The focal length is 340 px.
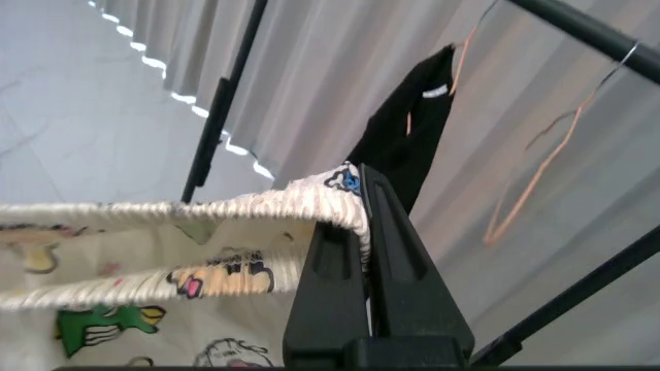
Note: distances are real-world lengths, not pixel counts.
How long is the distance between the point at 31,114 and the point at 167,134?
1.683 ft

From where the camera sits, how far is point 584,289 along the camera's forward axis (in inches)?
20.26

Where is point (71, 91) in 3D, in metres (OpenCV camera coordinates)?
(-1.176, -0.436, 1.522)

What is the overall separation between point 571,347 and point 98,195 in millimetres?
1693

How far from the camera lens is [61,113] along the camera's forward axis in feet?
4.618

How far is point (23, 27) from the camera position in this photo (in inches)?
67.50

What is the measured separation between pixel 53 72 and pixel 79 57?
0.199 m

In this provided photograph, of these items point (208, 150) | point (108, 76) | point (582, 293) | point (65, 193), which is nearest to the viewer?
point (582, 293)

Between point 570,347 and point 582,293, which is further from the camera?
point 570,347

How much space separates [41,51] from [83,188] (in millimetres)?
982

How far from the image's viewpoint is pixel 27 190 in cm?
110.9

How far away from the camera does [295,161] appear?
1.601 metres

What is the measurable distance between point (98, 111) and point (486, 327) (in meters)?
1.860

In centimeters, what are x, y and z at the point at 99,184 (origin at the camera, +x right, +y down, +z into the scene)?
(-83.8, 0.0, 122.4)

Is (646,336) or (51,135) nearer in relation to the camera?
(646,336)

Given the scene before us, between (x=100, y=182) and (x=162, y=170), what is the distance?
0.757 ft

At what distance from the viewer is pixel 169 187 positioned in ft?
4.416

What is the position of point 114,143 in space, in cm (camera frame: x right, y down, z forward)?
(-88.9, -17.5, 139.5)

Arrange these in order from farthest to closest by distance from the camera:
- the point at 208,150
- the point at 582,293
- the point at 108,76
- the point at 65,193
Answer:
the point at 108,76 > the point at 65,193 > the point at 208,150 > the point at 582,293

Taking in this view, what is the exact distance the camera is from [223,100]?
733 mm

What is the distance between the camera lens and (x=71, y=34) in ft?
5.967

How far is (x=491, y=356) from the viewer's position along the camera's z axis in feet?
1.682

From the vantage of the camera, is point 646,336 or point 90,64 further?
point 90,64
